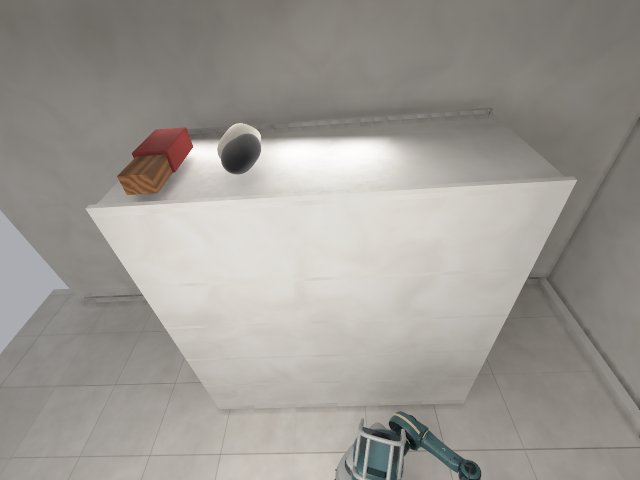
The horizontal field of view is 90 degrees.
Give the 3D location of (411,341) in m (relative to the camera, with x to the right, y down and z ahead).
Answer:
(0.613, 0.680, 2.144)

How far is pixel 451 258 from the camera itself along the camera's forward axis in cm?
164.2

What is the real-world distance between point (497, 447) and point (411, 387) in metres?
0.79

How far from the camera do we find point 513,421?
8.645ft

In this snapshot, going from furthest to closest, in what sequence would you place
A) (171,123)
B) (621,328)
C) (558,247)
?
1. (558,247)
2. (621,328)
3. (171,123)

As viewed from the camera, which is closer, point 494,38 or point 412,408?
point 494,38

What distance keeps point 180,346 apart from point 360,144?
5.860 feet

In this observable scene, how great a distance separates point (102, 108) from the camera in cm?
246.4

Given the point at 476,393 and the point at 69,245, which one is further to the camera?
the point at 69,245

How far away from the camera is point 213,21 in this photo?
82.55 inches

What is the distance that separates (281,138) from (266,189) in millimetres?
586

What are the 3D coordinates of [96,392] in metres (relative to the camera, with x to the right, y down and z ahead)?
(-2.154, 1.470, 3.084)

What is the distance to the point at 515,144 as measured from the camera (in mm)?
1675

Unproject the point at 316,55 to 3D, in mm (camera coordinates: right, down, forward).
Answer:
(-24, -1280, 2221)

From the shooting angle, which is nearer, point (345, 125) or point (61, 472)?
point (345, 125)

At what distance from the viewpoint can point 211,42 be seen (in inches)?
85.59

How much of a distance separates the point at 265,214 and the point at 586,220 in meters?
3.22

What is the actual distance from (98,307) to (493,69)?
4.72m

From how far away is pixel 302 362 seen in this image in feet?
7.65

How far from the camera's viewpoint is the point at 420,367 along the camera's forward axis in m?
2.37

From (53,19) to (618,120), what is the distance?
4.13 m

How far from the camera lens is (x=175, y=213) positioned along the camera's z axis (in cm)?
146.8

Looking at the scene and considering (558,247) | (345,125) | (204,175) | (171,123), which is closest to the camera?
(204,175)
